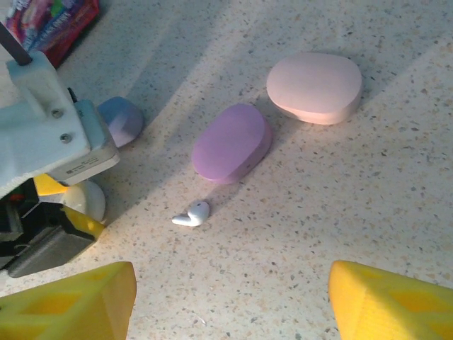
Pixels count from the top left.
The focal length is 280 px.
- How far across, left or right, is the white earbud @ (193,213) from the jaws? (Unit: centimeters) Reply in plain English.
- The lateral shift required before the jaws line up with the white earbud @ (193,213) is 2.7cm left.
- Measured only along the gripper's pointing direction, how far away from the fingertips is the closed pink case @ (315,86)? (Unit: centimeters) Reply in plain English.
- The forward offset of the closed pink case @ (315,86) from the gripper's fingertips along the gripper's axis is 10.8cm.
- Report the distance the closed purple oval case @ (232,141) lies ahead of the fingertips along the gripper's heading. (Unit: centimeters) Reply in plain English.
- Counting only the direction the gripper points, the closed purple oval case @ (232,141) is ahead of the jaw tips by 10.8cm.
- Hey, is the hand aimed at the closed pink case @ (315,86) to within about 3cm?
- No
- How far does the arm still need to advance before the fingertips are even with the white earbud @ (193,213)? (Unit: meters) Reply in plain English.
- Ignoring sideways offset, the white earbud @ (193,213) is ahead of the fingertips along the approach axis by 0.101m.
